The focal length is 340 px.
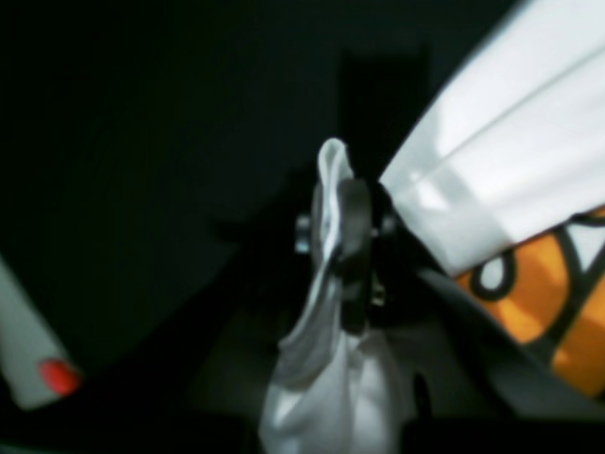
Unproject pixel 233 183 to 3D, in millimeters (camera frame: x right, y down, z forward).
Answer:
(-39, -25, 206)

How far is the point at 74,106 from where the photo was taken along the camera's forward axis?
0.873ft

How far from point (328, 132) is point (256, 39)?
0.190ft

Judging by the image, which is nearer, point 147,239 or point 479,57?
point 479,57

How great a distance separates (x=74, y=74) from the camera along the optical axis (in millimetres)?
256

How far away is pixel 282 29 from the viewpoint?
16.2cm

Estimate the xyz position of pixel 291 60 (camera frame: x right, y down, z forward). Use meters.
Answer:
(-0.005, -0.079, 0.165)

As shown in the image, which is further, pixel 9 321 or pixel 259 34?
pixel 9 321

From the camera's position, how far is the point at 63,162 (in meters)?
0.293

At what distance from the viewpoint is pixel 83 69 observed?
9.84 inches

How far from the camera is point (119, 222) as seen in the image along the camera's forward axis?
0.277 meters

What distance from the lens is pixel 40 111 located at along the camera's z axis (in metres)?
0.291

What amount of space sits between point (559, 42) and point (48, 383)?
0.476 metres

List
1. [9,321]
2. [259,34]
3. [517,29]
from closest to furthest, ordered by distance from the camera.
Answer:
[517,29]
[259,34]
[9,321]

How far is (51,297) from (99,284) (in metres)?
0.085

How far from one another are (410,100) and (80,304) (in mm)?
331

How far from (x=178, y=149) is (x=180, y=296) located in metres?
0.105

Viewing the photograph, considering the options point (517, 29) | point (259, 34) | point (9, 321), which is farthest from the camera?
point (9, 321)

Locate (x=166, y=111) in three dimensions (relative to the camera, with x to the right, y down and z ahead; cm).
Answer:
(-8.1, -7.0, 21.9)

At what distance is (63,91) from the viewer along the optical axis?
268 mm

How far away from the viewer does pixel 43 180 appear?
31.4 centimetres

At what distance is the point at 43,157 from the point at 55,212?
0.150 ft

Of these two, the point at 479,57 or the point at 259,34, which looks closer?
the point at 479,57
